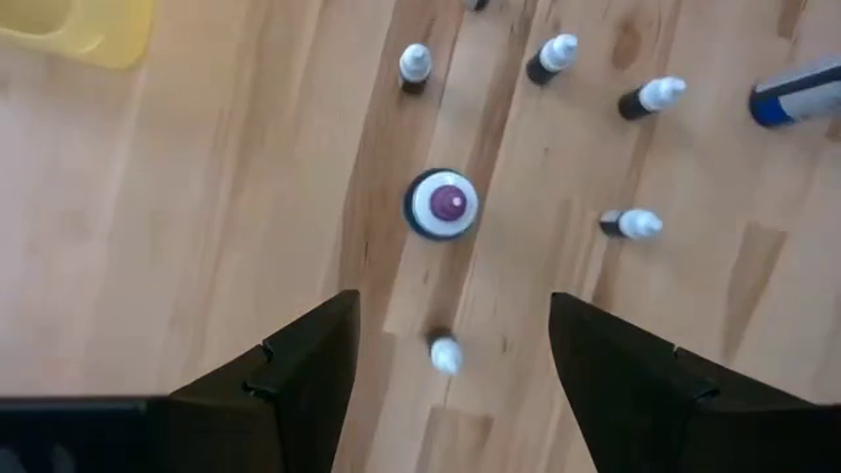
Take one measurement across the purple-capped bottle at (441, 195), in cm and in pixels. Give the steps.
Physical size ≈ 3.0 cm
Opposite edges: (441, 168), (441, 239)
Size in the image = 239 - 168 = 71 px
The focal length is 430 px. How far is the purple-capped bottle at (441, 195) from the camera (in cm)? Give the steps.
Distance = focal length × physical size / size in the image = 430 × 3.0 / 71 = 18.2 cm
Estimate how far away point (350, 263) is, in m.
0.270
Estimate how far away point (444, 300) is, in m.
0.276
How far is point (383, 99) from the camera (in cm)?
26.7
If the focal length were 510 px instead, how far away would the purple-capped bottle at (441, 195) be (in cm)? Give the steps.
Distance = focal length × physical size / size in the image = 510 × 3.0 / 71 = 21.5 cm
